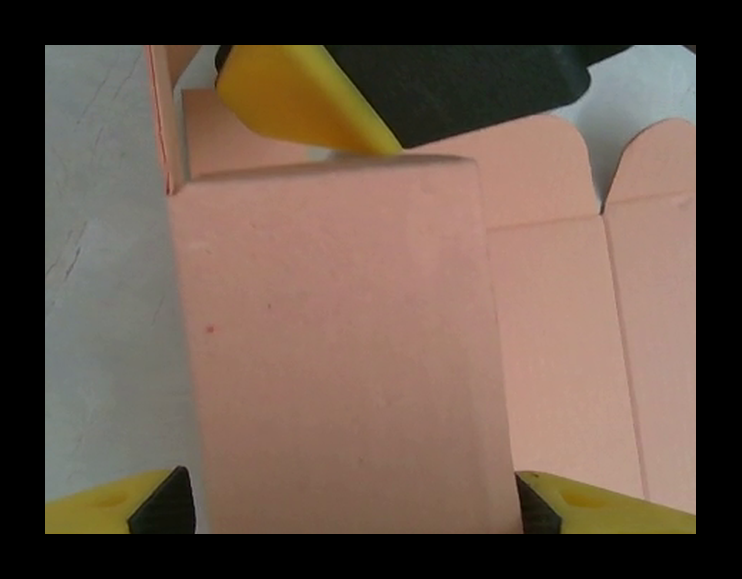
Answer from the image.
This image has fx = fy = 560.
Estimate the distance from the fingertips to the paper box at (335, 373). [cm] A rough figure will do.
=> Around 3 cm to the paper box at (335, 373).
